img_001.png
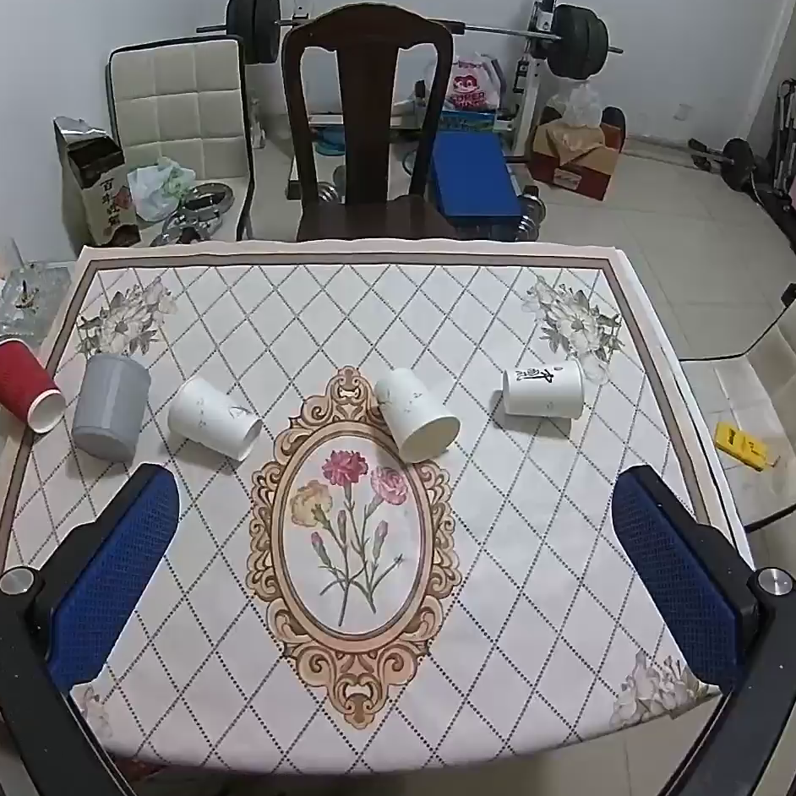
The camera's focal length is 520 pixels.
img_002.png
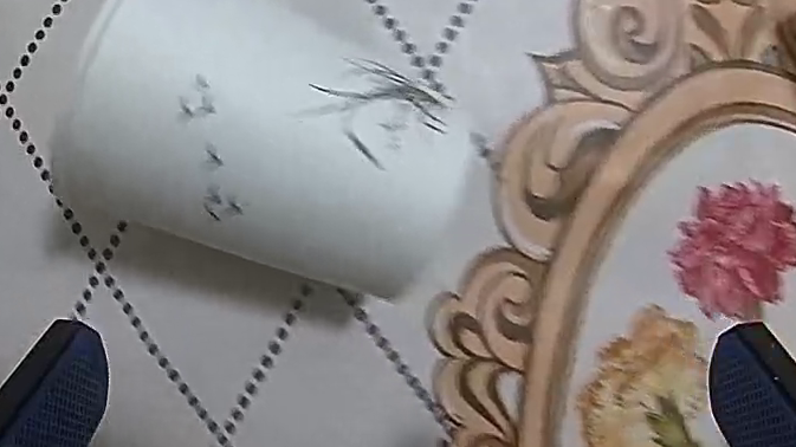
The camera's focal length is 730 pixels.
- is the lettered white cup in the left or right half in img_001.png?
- right
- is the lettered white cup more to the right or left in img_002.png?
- left
